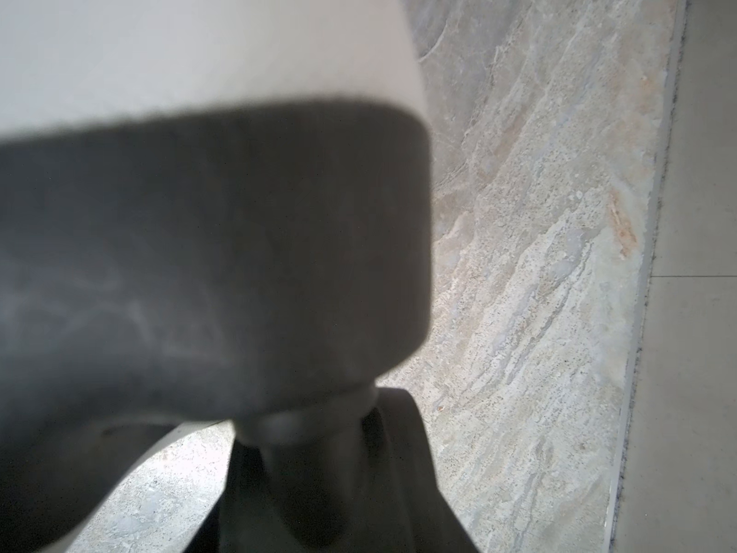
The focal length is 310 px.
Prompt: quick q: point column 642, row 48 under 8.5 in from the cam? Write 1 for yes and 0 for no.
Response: 0

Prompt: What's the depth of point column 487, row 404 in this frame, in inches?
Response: 10.8

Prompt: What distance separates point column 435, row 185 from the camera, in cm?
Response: 26.1

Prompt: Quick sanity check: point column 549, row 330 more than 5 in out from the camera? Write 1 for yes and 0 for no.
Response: 1

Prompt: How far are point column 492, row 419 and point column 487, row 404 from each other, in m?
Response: 0.013

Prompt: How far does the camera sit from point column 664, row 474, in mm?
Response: 338

